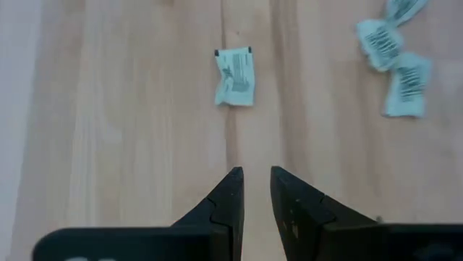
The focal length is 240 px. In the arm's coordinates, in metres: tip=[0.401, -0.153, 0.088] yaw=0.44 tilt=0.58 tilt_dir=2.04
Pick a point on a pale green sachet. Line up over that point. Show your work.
Pale green sachet: pixel (235, 59)
Where the gripper would land: (248, 179)
Offset right in the image ≈ -0.011 m
Offset up in the image ≈ 0.107 m
Image right, in the arm's axes = (cos(yaw), sin(yaw)) = (cos(0.44), sin(0.44)) = (0.905, 0.426)
Image up, in the arm's axes = (-sin(yaw), cos(yaw)) = (-0.426, 0.905)
Move = offset right × image right + offset up × image up = -0.011 × (0.905, 0.426) + 0.107 × (-0.426, 0.905) = (-0.056, 0.092) m
Goal = tip + move = (0.401, -0.153) + (-0.056, 0.092) = (0.345, -0.061) m
Distance to move = √((-0.056)² + 0.092²) = 0.108 m
Already lined up (within 0.02 m)? 0.108 ≥ 0.02, so no
